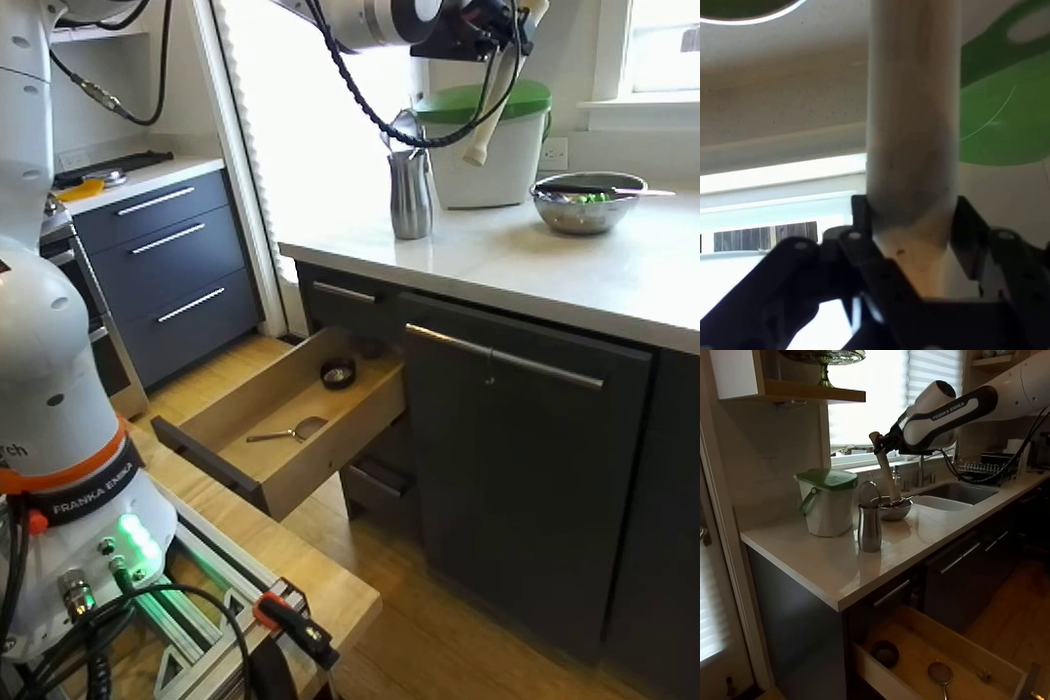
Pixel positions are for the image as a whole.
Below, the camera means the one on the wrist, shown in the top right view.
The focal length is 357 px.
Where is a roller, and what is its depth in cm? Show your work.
Position in the image: (913, 107)
Endpoints: (866, 147), (958, 148)
Size in pixels = √((958 - 866)² + (148 - 147)²) = 92 px
True size ≈ 3.7 cm
Depth = focal length · true size / size in pixels = 357 · 3.7 / 92 = 14.4 cm
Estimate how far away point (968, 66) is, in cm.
24.9
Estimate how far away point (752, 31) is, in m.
0.51
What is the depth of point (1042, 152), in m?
0.34
